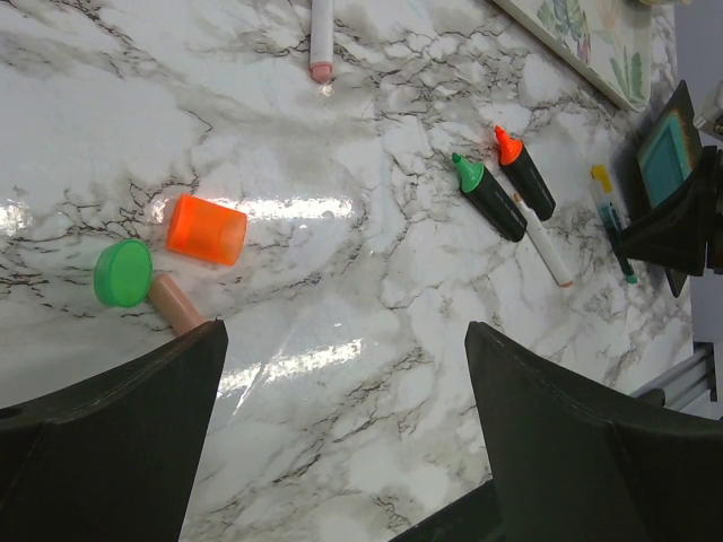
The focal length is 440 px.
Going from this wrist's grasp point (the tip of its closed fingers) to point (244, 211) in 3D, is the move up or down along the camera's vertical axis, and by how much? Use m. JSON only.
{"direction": "up", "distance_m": 0.052}

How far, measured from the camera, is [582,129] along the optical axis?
1.477 ft

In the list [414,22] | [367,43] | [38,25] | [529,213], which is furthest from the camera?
[529,213]

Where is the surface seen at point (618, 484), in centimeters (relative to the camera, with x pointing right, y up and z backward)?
(3.6, -2.9, -6.2)

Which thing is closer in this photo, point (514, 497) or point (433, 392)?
point (514, 497)

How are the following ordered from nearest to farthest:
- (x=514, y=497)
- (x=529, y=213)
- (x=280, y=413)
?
(x=514, y=497) < (x=280, y=413) < (x=529, y=213)

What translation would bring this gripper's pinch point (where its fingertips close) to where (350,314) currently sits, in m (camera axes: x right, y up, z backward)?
(-0.002, -0.004, -0.115)

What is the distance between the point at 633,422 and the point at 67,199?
0.203 m

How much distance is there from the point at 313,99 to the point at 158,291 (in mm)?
137

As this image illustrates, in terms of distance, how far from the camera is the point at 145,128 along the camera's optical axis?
0.196 m

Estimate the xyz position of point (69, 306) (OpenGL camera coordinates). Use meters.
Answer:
(-0.119, -0.012, -0.177)

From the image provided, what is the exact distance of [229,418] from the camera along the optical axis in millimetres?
217

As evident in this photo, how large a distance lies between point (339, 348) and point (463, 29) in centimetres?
26.0

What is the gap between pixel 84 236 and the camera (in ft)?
0.592

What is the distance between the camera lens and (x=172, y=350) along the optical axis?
115 millimetres

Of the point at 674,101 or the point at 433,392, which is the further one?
the point at 674,101

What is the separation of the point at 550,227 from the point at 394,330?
0.694ft

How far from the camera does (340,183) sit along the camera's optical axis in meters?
0.261

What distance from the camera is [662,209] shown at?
0.430m

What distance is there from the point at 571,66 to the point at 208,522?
491mm

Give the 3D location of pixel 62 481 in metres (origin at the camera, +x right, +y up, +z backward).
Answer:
(-0.048, -0.033, -0.070)

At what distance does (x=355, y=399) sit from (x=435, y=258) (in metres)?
0.112

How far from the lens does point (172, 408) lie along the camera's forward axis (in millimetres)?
109

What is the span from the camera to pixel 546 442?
86 millimetres

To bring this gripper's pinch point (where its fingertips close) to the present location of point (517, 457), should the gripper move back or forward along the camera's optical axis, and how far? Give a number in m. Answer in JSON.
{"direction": "back", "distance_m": 0.047}

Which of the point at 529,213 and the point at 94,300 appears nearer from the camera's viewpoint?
the point at 94,300

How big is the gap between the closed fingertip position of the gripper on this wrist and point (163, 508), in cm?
7.1
